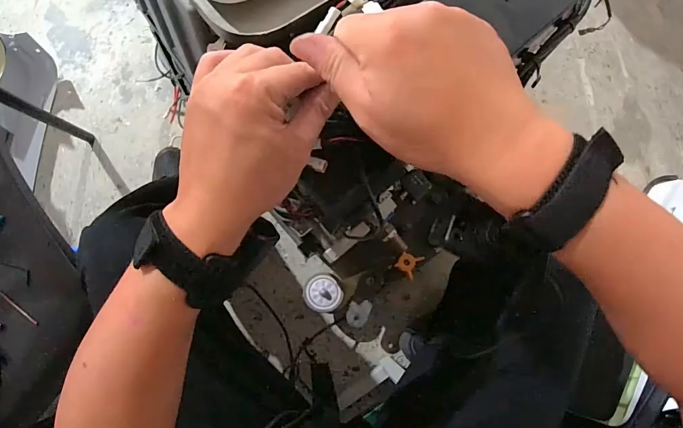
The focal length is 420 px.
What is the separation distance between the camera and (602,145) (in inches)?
6.32

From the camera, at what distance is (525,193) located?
6.71 inches

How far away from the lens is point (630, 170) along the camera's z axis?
0.964m

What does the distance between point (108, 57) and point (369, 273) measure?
817 mm

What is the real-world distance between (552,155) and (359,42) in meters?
0.102

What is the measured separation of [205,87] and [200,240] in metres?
0.080

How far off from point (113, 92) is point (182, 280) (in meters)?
0.474

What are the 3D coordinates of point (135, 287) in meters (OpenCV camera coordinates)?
(-0.118, 0.044, 0.216)

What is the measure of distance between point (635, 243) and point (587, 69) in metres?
1.117

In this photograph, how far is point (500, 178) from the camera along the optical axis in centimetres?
17.3

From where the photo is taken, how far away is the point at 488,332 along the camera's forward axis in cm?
68.8

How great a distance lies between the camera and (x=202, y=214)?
212mm

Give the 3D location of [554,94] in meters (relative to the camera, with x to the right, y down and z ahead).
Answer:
(0.562, -0.311, 0.972)

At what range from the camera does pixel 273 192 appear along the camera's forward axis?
0.749ft

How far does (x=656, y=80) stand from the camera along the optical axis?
104.5cm

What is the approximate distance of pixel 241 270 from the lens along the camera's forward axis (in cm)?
83.2

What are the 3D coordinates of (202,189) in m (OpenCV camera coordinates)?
(-0.073, -0.011, 0.211)
